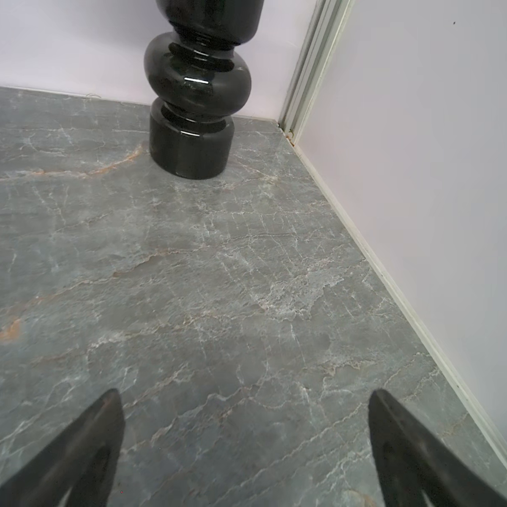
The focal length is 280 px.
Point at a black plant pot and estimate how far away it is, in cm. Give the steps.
Position in the image: (197, 72)
Edge pixels: (148, 78), (249, 92)
Span in the image = sqrt((249 - 148)^2 + (92 - 78)^2) = 102 px
Real span: about 9.3 cm
Depth = focal length * real span / span in the image = 280 * 9.3 / 102 = 25.5 cm
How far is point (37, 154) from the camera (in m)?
0.278
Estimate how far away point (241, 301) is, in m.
0.231
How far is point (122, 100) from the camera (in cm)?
40.9
